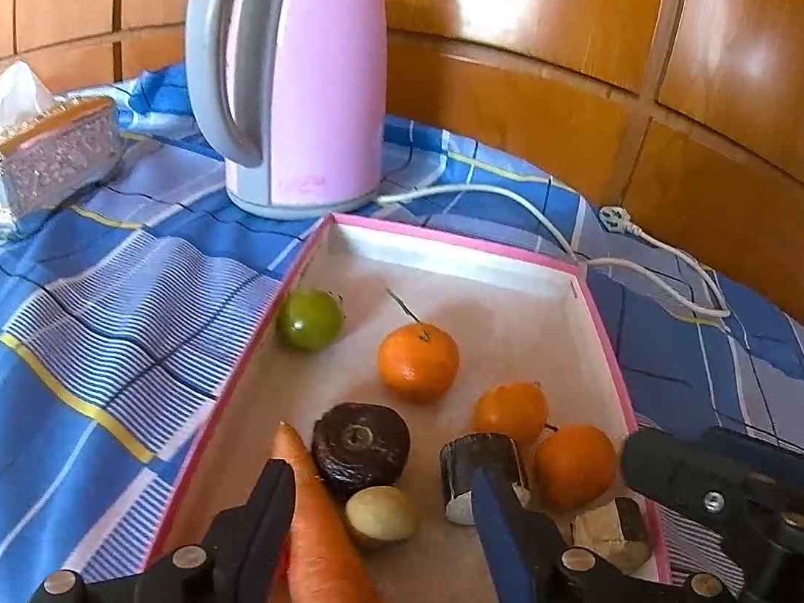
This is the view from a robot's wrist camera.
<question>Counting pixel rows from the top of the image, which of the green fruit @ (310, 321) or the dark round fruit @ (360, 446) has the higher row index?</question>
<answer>The dark round fruit.</answer>
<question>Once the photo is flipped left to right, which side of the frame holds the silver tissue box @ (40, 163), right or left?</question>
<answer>Right.</answer>
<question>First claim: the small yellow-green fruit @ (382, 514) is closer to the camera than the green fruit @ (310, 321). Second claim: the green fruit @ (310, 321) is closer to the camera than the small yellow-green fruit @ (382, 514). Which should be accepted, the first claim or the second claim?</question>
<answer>The first claim.</answer>
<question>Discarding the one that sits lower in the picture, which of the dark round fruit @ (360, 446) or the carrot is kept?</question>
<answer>The dark round fruit.</answer>
